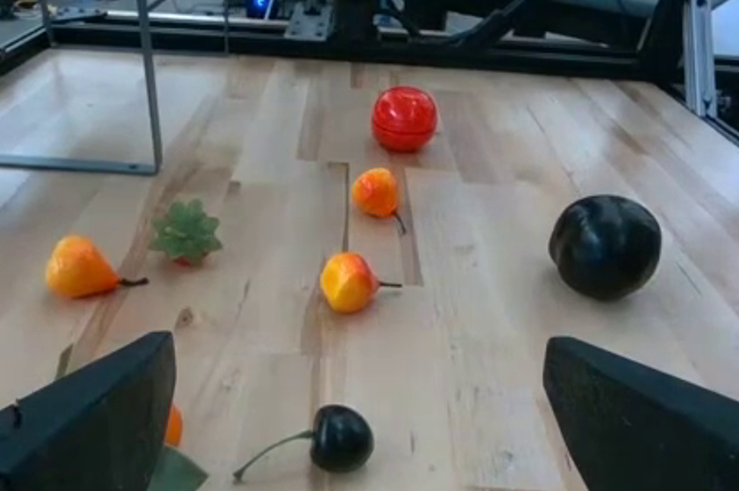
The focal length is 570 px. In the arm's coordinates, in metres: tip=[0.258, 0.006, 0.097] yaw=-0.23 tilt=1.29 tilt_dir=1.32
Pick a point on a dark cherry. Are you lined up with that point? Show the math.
Dark cherry: at (338, 435)
Spot straight below the gripper: below the image
Gap right in the image ≈ 0.005 m
Gap up in the image ≈ 0.058 m
Image right, in the arm's axes = (cos(yaw), sin(yaw)) = (cos(-0.23), sin(-0.23)) = (0.974, -0.228)
Image up, in the arm's axes = (-sin(yaw), cos(yaw)) = (0.228, 0.974)
Move = gap right · image right + gap up · image up = 0.005 · (0.974, -0.228) + 0.058 · (0.228, 0.974) = (0.018, 0.055) m
Target = tip + move = (0.258, 0.006) + (0.018, 0.055) = (0.276, 0.061) m
Distance to move = √(0.018² + 0.055²) = 0.058 m
Lined up (within 0.02 m)? 0.058 ≥ 0.02, so no
